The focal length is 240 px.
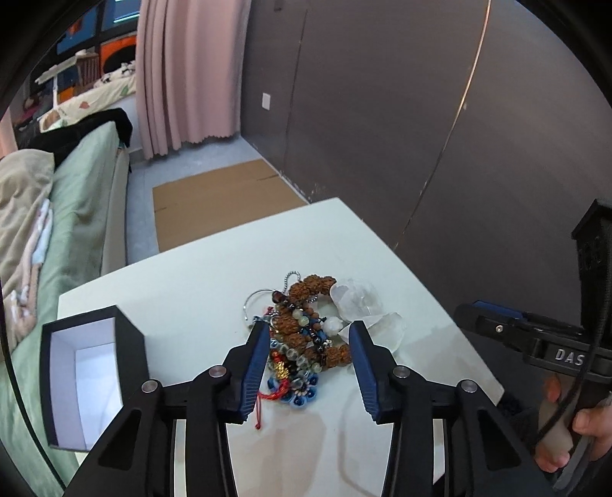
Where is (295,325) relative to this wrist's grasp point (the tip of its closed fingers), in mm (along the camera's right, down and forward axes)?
(-9, 13, 52)

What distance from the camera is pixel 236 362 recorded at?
0.082 meters

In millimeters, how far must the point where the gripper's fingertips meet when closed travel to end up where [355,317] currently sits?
90

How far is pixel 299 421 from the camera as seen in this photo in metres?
0.163

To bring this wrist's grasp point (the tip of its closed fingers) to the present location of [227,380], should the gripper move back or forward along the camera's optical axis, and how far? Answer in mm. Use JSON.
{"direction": "back", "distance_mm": 59}

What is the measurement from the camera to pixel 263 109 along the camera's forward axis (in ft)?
3.684

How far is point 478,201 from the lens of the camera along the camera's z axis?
1.412ft

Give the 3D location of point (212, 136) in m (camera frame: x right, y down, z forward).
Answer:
(-0.729, -0.986, 1.499)

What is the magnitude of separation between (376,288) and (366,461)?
0.601 ft

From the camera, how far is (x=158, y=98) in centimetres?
89.3

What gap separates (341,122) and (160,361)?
2.744 feet

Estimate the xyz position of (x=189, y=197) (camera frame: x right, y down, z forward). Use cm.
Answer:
(-57.7, -33.6, 101.6)

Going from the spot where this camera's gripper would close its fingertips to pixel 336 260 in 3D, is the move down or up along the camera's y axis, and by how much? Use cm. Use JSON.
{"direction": "up", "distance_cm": 4.1}

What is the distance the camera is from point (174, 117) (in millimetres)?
1063

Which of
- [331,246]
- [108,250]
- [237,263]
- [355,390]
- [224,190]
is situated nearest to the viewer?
[355,390]

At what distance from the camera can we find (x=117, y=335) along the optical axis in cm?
12.7

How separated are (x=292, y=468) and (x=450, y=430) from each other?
146mm

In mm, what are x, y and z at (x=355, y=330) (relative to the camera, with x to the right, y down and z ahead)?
(23, 31, 108)

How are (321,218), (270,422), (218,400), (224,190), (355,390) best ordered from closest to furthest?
1. (218,400)
2. (270,422)
3. (355,390)
4. (321,218)
5. (224,190)

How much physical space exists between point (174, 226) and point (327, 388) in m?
0.957

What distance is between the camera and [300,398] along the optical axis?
168mm

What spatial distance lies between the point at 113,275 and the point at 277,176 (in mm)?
1100

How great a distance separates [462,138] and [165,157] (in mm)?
1637

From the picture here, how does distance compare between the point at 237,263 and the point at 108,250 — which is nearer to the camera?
the point at 237,263

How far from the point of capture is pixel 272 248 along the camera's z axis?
0.910 ft

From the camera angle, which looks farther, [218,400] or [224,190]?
[224,190]

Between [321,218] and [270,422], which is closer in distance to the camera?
[270,422]
